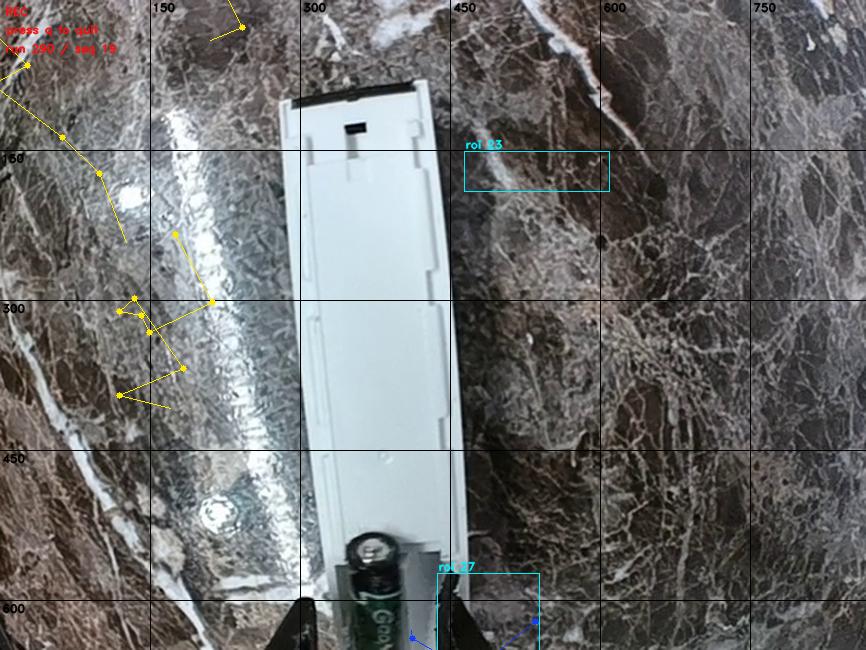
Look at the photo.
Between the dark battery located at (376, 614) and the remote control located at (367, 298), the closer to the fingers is the dark battery.
